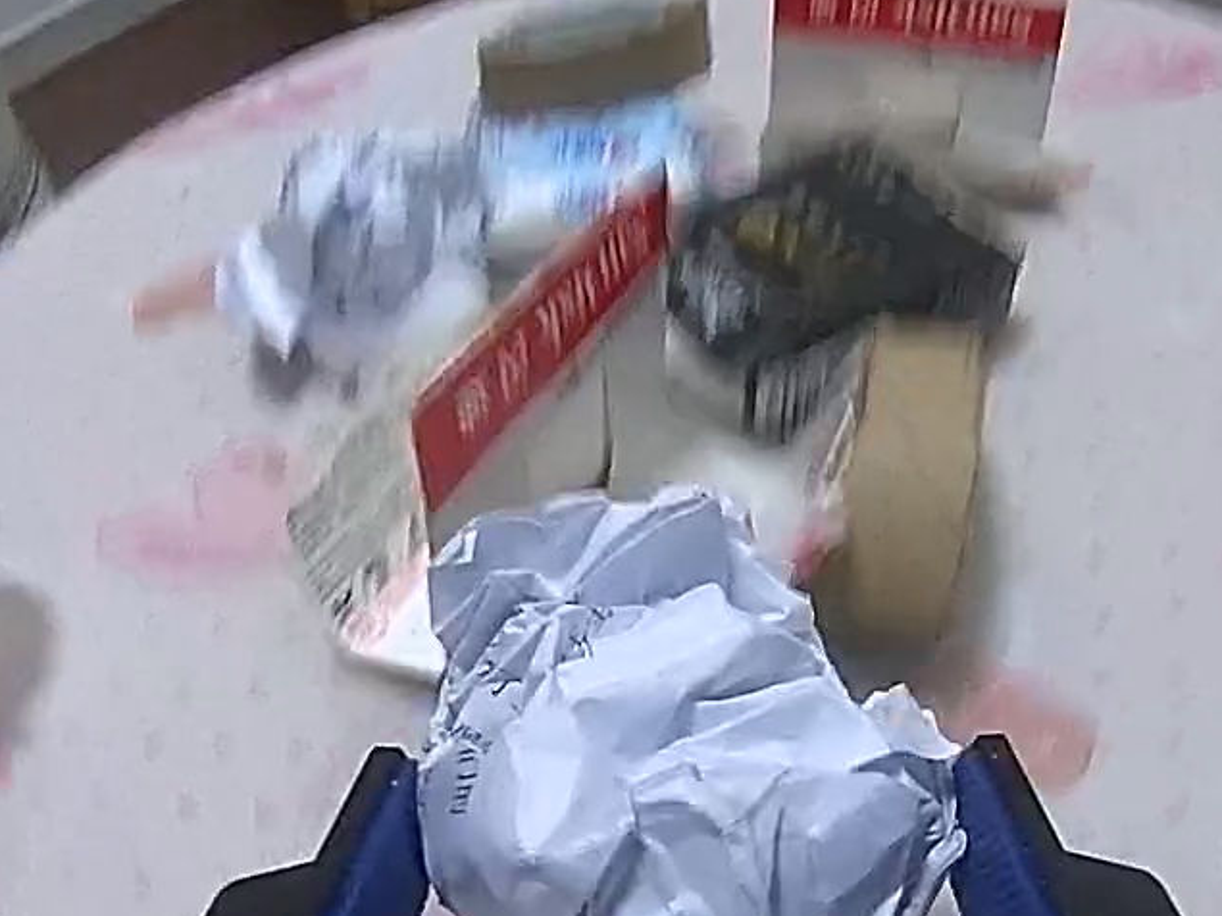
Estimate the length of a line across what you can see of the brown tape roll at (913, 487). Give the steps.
True size ~ 2.1 cm
Opposite edges: (831, 478), (979, 504)
Apparent size = sqrt((979 - 831)**2 + (504 - 478)**2) = 150 px
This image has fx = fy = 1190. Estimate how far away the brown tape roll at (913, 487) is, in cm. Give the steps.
Distance from the camera = focal length * true size / apparent size = 1190 * 2.1 / 150 = 16.7 cm
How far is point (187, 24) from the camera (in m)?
2.026
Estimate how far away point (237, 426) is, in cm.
23.2
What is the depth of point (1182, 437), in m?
0.214
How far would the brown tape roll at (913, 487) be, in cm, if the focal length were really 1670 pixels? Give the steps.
Distance from the camera = focal length * true size / apparent size = 1670 * 2.1 / 150 = 23.4 cm
